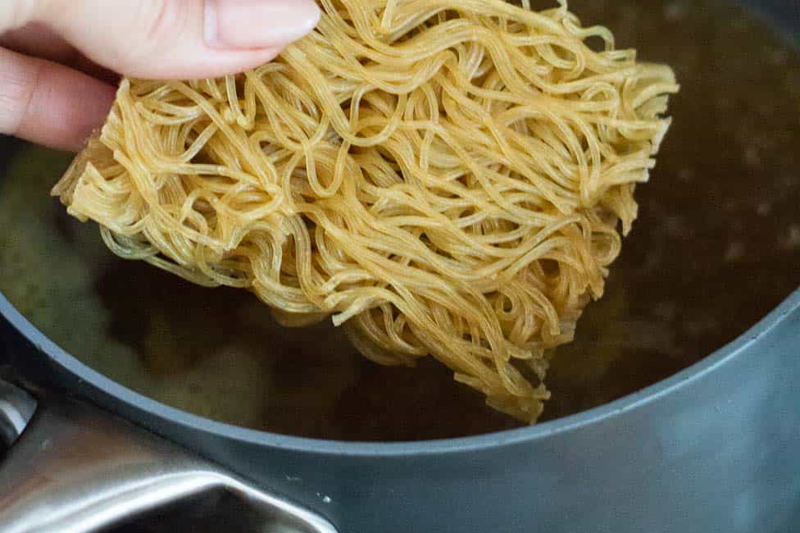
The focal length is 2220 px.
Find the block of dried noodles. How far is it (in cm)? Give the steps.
Position in the image: (386, 144)
Opposite edges: (125, 82), (630, 224)
Apparent size = √((630 − 125)² + (224 − 82)²) = 525 px
Actual size ≈ 9.3 cm
Distance = focal length × actual size / apparent size = 2220 × 9.3 / 525 = 39.3 cm
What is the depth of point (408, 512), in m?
0.33
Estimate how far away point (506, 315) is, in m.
0.40
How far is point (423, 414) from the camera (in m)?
0.40
